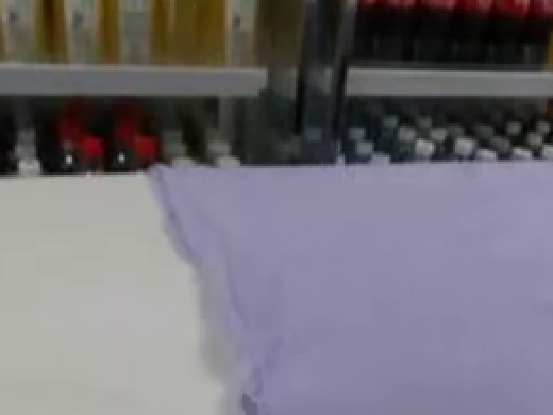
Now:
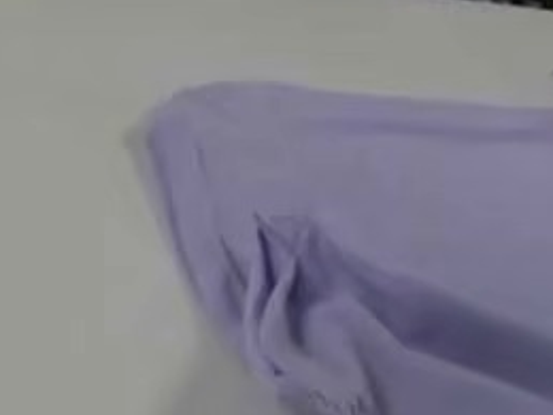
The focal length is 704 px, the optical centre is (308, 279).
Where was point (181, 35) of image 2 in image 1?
[163, 271]
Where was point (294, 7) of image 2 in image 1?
[283, 207]
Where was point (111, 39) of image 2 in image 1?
[79, 294]
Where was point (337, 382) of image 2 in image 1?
out of view
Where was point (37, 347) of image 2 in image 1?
out of view
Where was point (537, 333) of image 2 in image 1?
out of view
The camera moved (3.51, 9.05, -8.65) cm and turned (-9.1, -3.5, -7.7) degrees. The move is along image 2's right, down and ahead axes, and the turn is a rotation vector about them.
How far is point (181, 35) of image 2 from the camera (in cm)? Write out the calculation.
In image 1: (163, 271)
Lens distortion: small
Without the rotation = (163, 271) rotated by (9.1, 3.5, 7.7) degrees = (215, 142)
Disparity in y = 142 - 35 = 107 px
Pixels from centre = 142 - 279 = -137 px
Depth = (focal length * move down - pixels from centre * move ahead) / disparity = (704 * 9.05 - (-137) * (-8.65)) / 107 = (6371.2 - 1185.05) / 107 = 5186.15 / 107 = 48.5 cm
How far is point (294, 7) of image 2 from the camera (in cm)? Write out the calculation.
In image 1: (283, 207)
Lens distortion: small
Without the rotation = (283, 207) rotated by (9.1, 3.5, 7.7) degrees = (344, 92)
Disparity in y = 92 - 7 = 85 px
Pixels from centre = 92 - 279 = -187 px
Depth = (focal length * move down - pixels from centre * move ahead) / disparity = (704 * 9.05 - (-187) * (-8.65)) / 85 = (6371.2 - 1617.55) / 85 = 4753.65 / 85 = 55.9 cm
